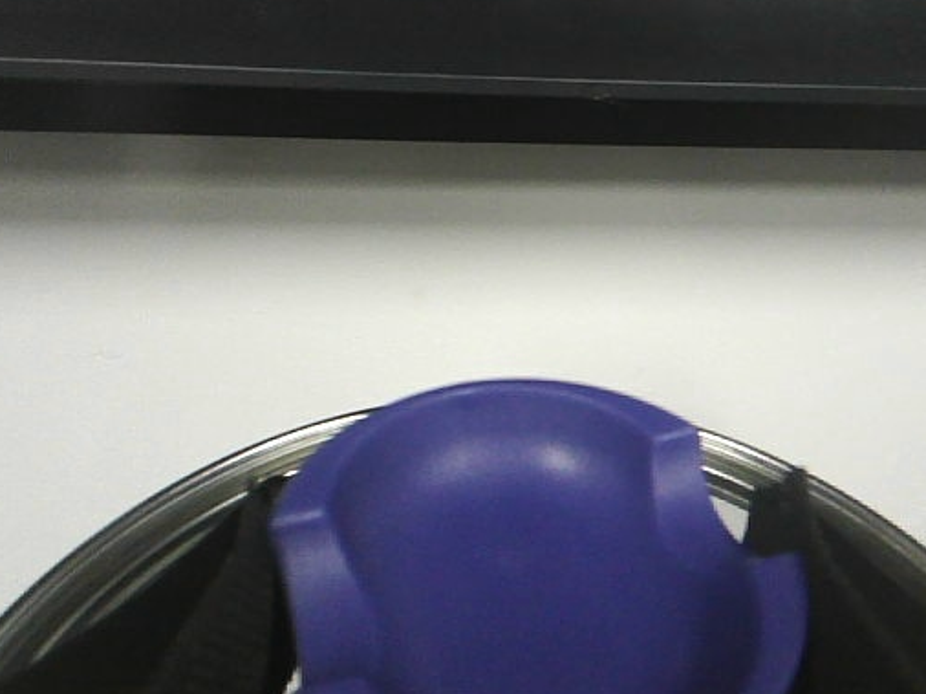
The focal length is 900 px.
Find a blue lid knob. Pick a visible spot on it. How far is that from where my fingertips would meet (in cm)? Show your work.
Where the fingertips would meet: at (528, 544), depth ≈ 11.6 cm
Blue lid knob: at (531, 544), depth ≈ 11.5 cm
Forward = object depth − fingertip depth = 11.5 − 11.6 = -0.1 cm
Right of the fingertips ≈ 0.0 cm
Down from the fingertips ≈ 0.0 cm
Total distance = √(forward² + right² + down²) = √((-0.1)² + 0.0² + 0.0²) = 0.1 cm
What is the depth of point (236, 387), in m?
0.385
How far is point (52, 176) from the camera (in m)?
0.350
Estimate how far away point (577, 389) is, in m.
0.125
